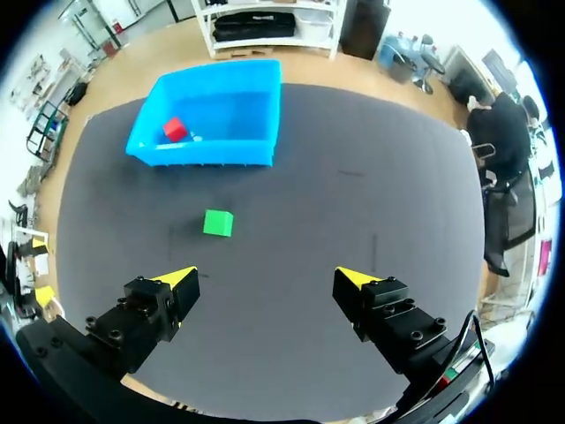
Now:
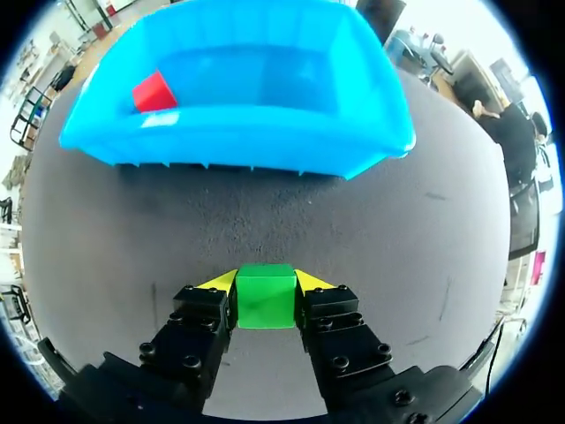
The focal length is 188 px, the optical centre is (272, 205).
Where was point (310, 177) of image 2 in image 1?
[252, 166]
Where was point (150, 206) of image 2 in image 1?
[175, 186]
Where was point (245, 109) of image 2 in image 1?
[210, 141]
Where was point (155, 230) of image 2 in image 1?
[177, 198]
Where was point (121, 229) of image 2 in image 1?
[157, 199]
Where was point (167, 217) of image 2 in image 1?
[183, 191]
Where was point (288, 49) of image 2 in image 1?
[249, 93]
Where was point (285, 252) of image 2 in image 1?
[239, 204]
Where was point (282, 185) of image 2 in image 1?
[238, 172]
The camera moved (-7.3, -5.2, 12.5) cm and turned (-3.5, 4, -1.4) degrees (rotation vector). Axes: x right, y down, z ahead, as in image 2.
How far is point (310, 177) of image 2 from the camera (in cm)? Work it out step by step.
In image 1: (252, 166)
Lens distortion: small
Without the rotation = (252, 166) rotated by (3.5, -4, 1.4) degrees = (239, 153)
Parallax in x = 239 - 310 = -71 px
Pixels from centre = 239 - 272 = -33 px
Depth = (focal length · move right - pixels from centre · move ahead) / parallax = (188 · (-7.3) - (-33) · 12.5) / (-71) = (-1372.4 - (-412.5)) / (-71) = -959.9 / (-71) = 13.5 cm
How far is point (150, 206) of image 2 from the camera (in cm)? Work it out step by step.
In image 1: (175, 186)
Lens distortion: too large to triangulate
Depth ≈ 13.0 cm
